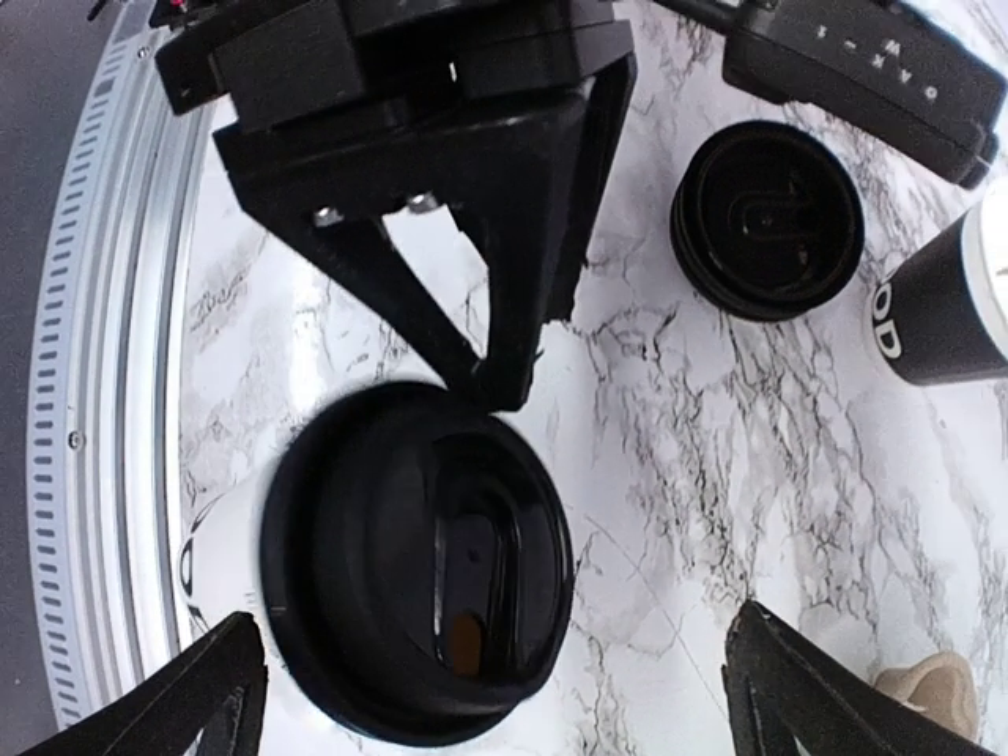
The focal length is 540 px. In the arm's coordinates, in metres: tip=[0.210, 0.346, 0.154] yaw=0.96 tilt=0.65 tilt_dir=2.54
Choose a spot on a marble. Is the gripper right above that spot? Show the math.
Marble: pixel (733, 460)
Going straight down, the gripper lands at: (496, 614)
Offset right in the picture: about 0.113 m
Offset up in the picture: about 0.039 m
Picture right, in the arm's axes = (cos(yaw), sin(yaw)) = (cos(0.96), sin(0.96)) = (0.574, 0.819)
Picture up, in the arm's axes = (-sin(yaw), cos(yaw)) = (-0.819, 0.574)
Move = offset right * picture right + offset up * picture up = 0.113 * (0.574, 0.819) + 0.039 * (-0.819, 0.574) = (0.033, 0.115) m
Goal = tip + move = (0.210, 0.346) + (0.033, 0.115) = (0.243, 0.461) m
Length of the move = sqrt(0.033^2 + 0.115^2) = 0.120 m
Lined up (within 0.02 m)? 0.120 >= 0.02, so no
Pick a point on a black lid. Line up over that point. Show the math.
Black lid: pixel (767, 221)
Going straight down, the gripper lands at: (496, 614)
Offset right in the picture: about 0.128 m
Offset up in the picture: about 0.146 m
Picture right, in the arm's axes = (cos(yaw), sin(yaw)) = (cos(0.96), sin(0.96)) = (0.574, 0.819)
Picture up, in the arm's axes = (-sin(yaw), cos(yaw)) = (-0.819, 0.574)
Move = offset right * picture right + offset up * picture up = 0.128 * (0.574, 0.819) + 0.146 * (-0.819, 0.574) = (-0.046, 0.189) m
Goal = tip + move = (0.210, 0.346) + (-0.046, 0.189) = (0.164, 0.535) m
Length of the move = sqrt((-0.046)^2 + 0.189^2) = 0.195 m
Already lined up (within 0.02 m)? 0.195 >= 0.02, so no
